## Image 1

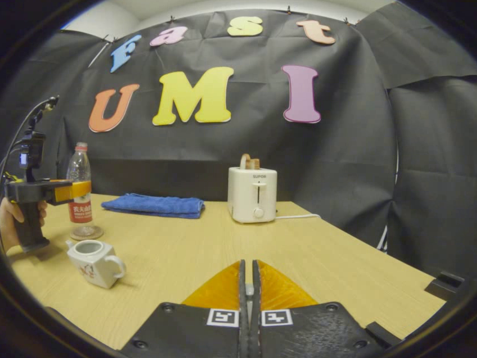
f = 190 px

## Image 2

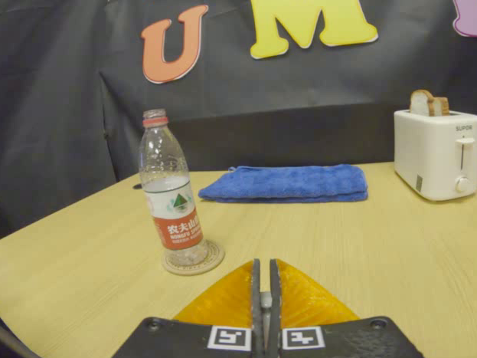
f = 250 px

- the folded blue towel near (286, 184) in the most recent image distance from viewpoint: 0.531 m
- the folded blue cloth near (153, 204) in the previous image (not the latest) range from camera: 0.575 m
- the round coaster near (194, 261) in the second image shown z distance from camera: 0.328 m
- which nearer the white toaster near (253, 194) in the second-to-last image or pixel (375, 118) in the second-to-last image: The white toaster near (253, 194) in the second-to-last image
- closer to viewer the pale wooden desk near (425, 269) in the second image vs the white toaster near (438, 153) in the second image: The pale wooden desk
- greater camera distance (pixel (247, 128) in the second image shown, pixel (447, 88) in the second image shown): Pixel (247, 128) in the second image shown
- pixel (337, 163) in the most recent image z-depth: 0.700 m
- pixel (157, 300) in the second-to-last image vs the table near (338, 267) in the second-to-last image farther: The table near (338, 267) in the second-to-last image
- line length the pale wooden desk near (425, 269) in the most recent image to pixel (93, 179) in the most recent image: 1.182 m
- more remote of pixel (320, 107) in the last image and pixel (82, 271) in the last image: Pixel (320, 107) in the last image
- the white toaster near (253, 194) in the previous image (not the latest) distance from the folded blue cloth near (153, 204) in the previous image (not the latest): 0.339 m
